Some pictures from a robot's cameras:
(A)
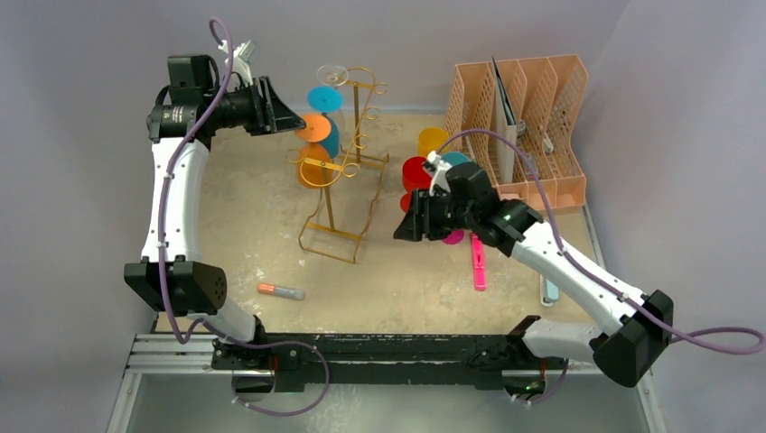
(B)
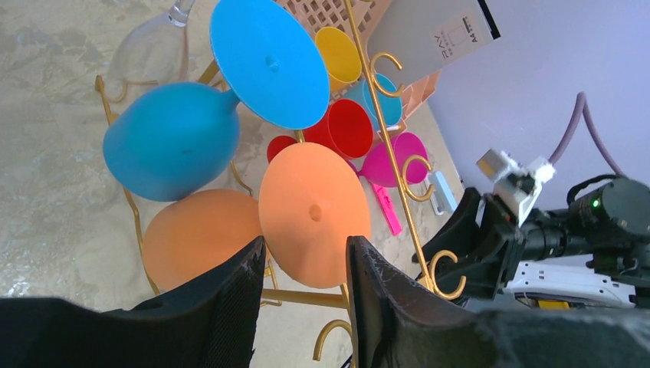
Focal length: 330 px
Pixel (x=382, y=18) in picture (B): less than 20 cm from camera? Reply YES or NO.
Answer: NO
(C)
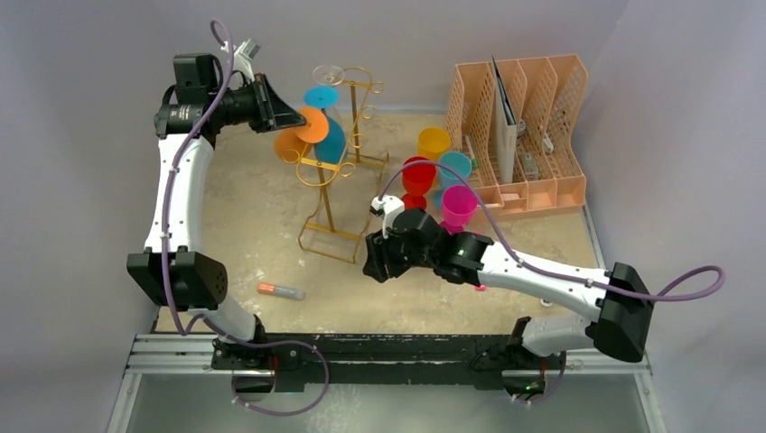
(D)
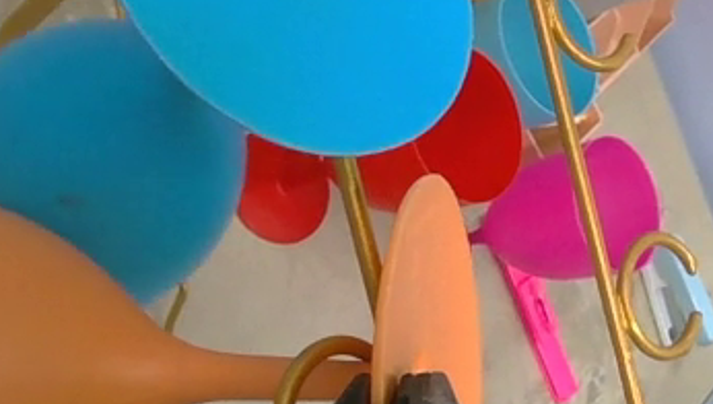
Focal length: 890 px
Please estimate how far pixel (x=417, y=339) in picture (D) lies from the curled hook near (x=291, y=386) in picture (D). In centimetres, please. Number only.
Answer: 2.5
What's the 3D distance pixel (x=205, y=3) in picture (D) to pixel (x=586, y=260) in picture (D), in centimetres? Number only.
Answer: 38.8
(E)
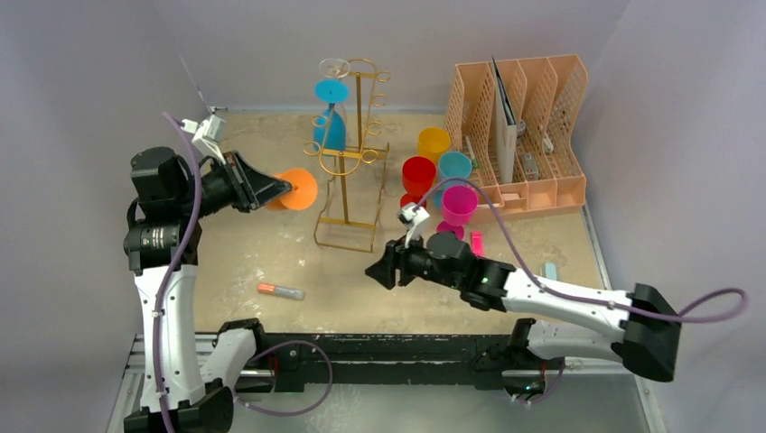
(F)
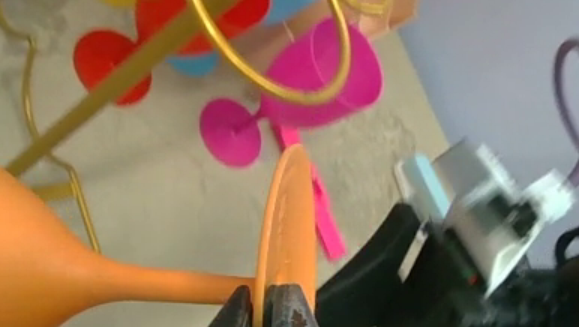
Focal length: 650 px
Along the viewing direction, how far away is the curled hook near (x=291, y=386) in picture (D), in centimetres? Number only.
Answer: 15.9
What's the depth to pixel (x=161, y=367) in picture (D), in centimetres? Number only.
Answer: 16.2
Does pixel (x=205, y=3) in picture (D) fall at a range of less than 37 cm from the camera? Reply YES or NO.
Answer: YES
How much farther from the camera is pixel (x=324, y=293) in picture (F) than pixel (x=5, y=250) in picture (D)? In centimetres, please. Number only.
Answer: 24.0
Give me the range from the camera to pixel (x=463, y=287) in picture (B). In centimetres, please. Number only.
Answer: 37.6
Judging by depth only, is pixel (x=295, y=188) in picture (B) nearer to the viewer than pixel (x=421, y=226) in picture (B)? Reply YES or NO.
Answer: YES
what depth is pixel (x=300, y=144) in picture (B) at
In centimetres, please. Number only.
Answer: 16.9
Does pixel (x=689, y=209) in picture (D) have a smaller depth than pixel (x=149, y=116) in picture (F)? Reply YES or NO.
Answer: NO
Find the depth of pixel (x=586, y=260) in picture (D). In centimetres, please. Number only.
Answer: 49.9
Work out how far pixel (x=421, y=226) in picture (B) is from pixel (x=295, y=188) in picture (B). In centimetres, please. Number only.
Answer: 64.8
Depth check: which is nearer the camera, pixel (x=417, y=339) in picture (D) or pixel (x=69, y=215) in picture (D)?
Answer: pixel (x=417, y=339) in picture (D)
